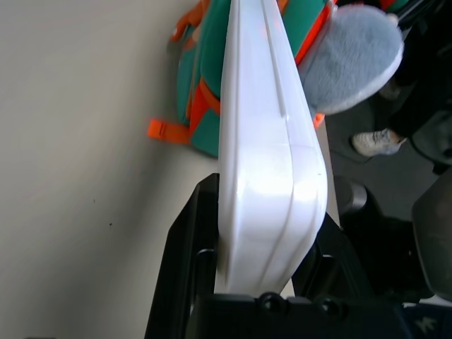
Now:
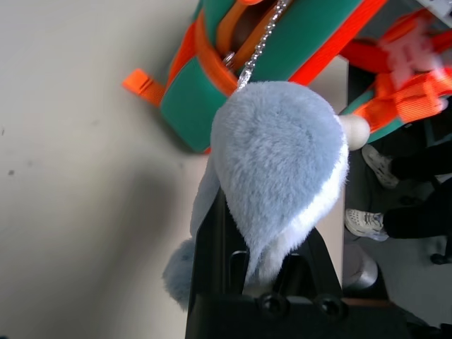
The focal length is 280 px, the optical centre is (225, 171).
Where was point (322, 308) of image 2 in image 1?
on the gripper
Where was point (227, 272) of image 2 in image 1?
on the gripper
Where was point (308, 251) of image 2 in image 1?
on the gripper
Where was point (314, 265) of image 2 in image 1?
on the gripper
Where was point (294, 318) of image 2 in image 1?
on the gripper
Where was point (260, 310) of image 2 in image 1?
on the gripper
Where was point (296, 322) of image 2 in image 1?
on the gripper
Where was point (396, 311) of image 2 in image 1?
on the gripper
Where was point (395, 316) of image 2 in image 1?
on the gripper
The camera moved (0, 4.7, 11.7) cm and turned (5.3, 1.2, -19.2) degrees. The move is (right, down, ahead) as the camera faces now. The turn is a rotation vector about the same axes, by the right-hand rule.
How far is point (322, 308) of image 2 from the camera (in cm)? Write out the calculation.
In image 1: it moves with the camera, so can't triangulate
Depth by eye ≈ 6.2 cm
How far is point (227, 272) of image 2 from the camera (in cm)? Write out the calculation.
In image 1: it moves with the camera, so can't triangulate
Depth by eye ≈ 7.7 cm
